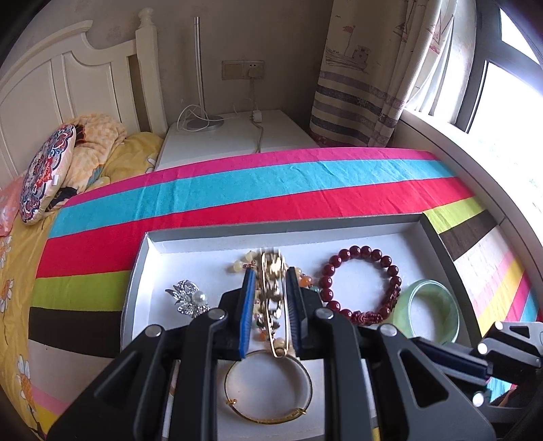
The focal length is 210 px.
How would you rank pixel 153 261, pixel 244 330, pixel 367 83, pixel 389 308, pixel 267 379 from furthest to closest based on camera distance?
pixel 367 83
pixel 153 261
pixel 389 308
pixel 267 379
pixel 244 330

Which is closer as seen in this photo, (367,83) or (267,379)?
(267,379)

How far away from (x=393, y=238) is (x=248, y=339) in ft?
0.645

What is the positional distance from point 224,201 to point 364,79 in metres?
0.651

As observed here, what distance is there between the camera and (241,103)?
81.4 centimetres

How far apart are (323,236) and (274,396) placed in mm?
145

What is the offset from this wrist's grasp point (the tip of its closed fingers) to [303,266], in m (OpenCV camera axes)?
(0.029, 0.003, 0.050)

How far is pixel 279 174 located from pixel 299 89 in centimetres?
79.3

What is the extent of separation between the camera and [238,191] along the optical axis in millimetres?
250

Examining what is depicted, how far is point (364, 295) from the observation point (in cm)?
16.3

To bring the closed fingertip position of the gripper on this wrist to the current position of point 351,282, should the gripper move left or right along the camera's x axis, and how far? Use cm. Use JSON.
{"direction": "right", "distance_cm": 7.2}

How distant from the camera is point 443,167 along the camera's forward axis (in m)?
0.360

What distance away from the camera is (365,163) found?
317 millimetres

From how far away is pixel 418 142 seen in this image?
444 millimetres

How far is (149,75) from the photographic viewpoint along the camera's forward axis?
0.556 meters

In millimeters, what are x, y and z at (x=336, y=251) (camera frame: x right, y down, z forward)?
(62, 27, 193)

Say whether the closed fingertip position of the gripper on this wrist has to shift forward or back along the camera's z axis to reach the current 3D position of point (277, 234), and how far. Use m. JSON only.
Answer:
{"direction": "forward", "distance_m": 0.055}

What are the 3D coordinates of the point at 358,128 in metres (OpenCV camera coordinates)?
(0.310, -0.337, 0.642)

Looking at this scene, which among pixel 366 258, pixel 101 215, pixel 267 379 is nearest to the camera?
pixel 267 379

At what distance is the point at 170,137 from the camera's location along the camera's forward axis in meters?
0.666

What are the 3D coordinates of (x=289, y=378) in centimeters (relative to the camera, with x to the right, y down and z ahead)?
(1.3, 10.9, 11.9)

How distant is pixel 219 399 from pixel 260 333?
61 mm

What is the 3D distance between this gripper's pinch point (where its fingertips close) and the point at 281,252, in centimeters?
6.0

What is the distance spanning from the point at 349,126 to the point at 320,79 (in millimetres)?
209

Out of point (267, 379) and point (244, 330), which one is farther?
point (267, 379)

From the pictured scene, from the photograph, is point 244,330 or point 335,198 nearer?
point 244,330

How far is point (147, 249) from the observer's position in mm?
160
